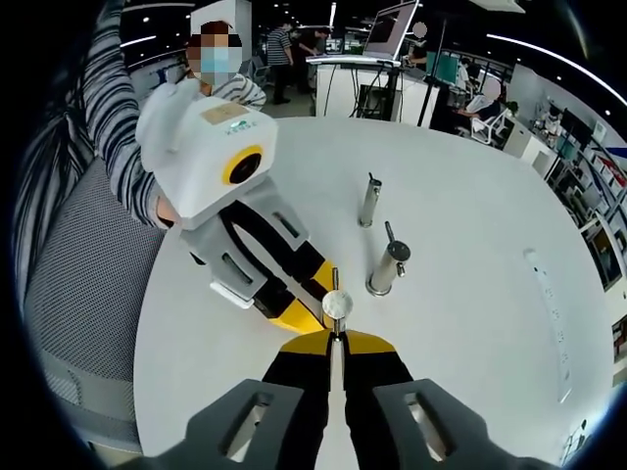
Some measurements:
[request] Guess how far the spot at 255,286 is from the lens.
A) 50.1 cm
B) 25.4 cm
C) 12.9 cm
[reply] C
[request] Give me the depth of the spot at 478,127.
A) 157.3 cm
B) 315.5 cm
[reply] A
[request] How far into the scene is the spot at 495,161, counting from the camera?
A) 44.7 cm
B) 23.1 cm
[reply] A
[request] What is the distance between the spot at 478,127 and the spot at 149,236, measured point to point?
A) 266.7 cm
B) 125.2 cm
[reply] A
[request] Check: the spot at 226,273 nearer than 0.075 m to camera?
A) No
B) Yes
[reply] A
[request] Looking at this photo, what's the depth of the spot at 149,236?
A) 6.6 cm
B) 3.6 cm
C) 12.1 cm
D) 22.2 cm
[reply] D
